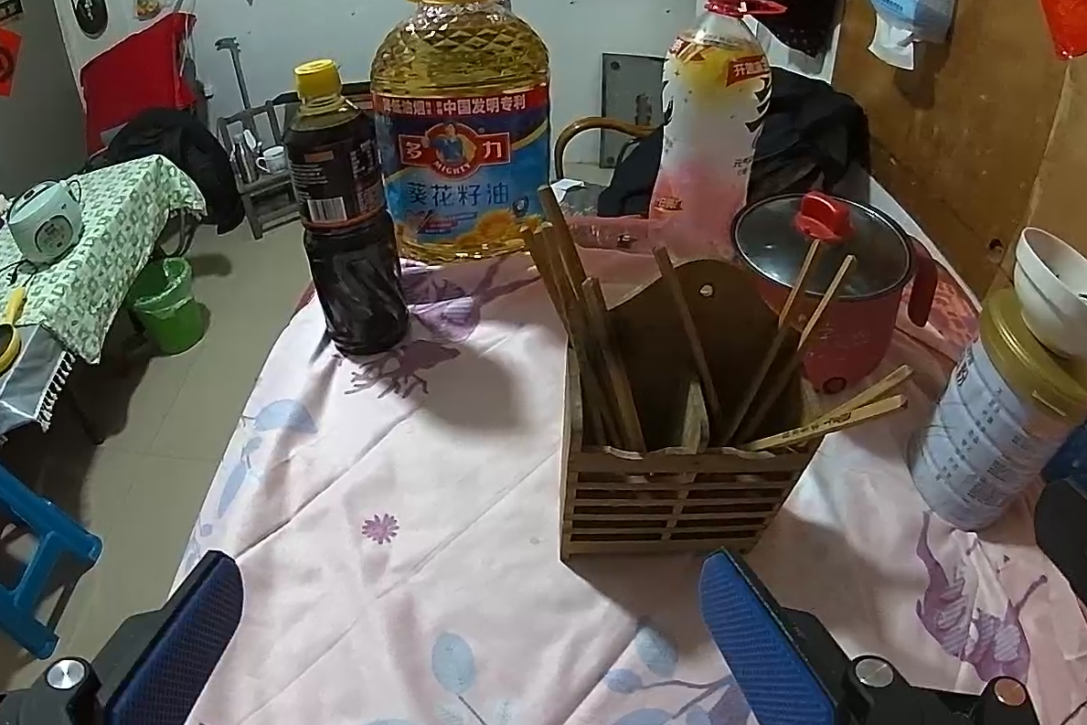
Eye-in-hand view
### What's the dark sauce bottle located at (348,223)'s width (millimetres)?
approximately 71 mm

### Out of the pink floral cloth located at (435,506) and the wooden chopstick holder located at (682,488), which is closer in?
the wooden chopstick holder

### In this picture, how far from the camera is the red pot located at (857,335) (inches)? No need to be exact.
approximately 15 in

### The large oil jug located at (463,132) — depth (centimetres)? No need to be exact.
approximately 44 cm

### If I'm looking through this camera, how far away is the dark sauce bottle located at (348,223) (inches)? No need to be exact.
approximately 17 in

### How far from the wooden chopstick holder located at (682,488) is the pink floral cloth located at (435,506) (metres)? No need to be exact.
approximately 0.18 m

